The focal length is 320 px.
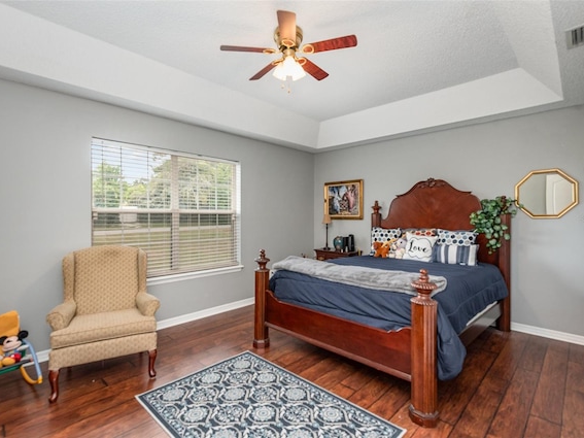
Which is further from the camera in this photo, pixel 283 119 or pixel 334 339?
pixel 283 119

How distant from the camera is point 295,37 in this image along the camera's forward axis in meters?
2.15

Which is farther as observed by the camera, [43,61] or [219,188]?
[219,188]

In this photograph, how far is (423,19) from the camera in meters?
2.37

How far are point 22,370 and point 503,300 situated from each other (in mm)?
4691

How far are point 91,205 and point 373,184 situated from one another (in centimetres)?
376

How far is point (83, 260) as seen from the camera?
2.92m

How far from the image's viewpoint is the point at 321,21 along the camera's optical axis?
2380 millimetres

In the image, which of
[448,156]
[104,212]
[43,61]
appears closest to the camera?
[43,61]

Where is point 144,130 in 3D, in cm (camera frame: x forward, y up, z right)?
(351, 100, -166)

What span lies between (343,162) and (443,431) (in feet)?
13.2

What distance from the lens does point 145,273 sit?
3.16 m

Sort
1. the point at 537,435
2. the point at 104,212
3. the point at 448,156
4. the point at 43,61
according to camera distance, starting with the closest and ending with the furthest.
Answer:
the point at 537,435 → the point at 43,61 → the point at 104,212 → the point at 448,156

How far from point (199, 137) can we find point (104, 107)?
110cm

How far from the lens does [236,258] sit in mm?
4540

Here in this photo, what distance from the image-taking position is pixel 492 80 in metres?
3.40

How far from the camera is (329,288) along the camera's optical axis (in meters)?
2.70

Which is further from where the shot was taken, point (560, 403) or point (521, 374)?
point (521, 374)

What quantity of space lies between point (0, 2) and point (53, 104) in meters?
0.86

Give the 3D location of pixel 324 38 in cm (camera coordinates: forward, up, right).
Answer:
(263, 150, 27)

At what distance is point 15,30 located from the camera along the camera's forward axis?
7.66 feet

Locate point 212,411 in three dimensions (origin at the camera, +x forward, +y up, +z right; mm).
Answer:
(2113, -1298, -536)

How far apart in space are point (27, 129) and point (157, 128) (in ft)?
3.91
